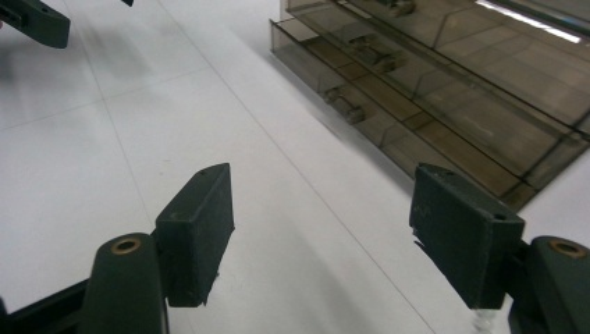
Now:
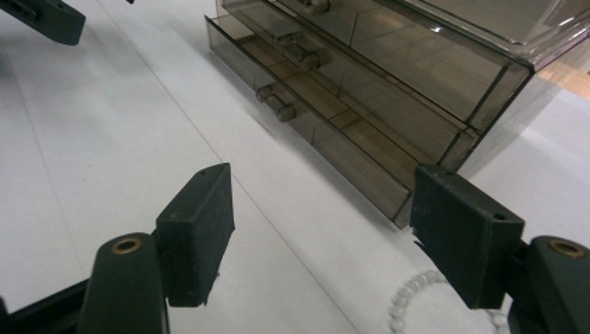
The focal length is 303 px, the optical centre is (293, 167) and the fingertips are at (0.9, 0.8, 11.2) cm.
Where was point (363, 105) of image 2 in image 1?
[440, 107]
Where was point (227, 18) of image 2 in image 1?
[291, 22]
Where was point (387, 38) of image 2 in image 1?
[478, 39]
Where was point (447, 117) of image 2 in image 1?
[545, 120]
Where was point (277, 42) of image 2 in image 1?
[348, 45]
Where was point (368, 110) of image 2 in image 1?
[444, 112]
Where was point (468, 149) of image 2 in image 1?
[572, 155]
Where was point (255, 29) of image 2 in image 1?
[320, 32]
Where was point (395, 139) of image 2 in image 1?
[476, 143]
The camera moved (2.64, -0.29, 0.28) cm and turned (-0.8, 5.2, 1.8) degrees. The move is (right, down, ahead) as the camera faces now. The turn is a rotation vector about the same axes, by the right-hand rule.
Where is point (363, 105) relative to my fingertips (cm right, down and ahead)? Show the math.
Match in image 1: (440, 107)
Lens distortion: small
With the camera's turn undone = (440, 107) rotated by (0.8, -5.2, -1.8) degrees = (406, 101)
Disparity in x = 406 − 363 = 43 px
Pixels from centre = 406 − 293 = 113 px
Depth = (focal length × move right − pixels from centre × move ahead) ÷ disparity = (303 × 2.64 − 113 × 0.28) ÷ 43 = (799.92 − 31.64) ÷ 43 = 768.28 ÷ 43 = 17.9 cm
Right of the camera = (x − centre x) × depth ÷ focal length = (363 − 293) × 17.9 ÷ 303 = 4.1 cm
Down from the camera = (y − centre y) × depth ÷ focal length = (105 − 167) × 17.9 ÷ 303 = -3.7 cm
From the fingertips = (right, down, depth) − fingertips = (4.1, -3.7, 17.9) − (0.9, 0.8, 11.2) = (3.2, -4.5, 6.7) cm
Would closing now pinch that exact spot? no
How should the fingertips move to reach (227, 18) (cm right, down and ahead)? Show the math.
Match in image 1: (291, 22)
Lens distortion: small
With the camera's turn undone = (291, 22) rotated by (0.8, -5.2, -1.8) degrees = (259, 17)
Disparity in x = 259 − 227 = 32 px
Pixels from centre = 259 − 293 = -34 px
Depth = (focal length × move right − pixels from centre × move ahead) ÷ disparity = (303 × 2.64 − (-34) × 0.28) ÷ 32 = (799.92 − (-9.52)) ÷ 32 = 809.44 ÷ 32 = 25.3 cm
Right of the camera = (x − centre x) × depth ÷ focal length = (227 − 293) × 25.3 ÷ 303 = -5.5 cm
Down from the camera = (y − centre y) × depth ÷ focal length = (18 − 167) × 25.3 ÷ 303 = -12.4 cm
From the fingertips = (right, down, depth) − fingertips = (-5.5, -12.4, 25.3) − (0.9, 0.8, 11.2) = (-6.4, -13.2, 14.1) cm
Would closing now pinch that exact spot? no
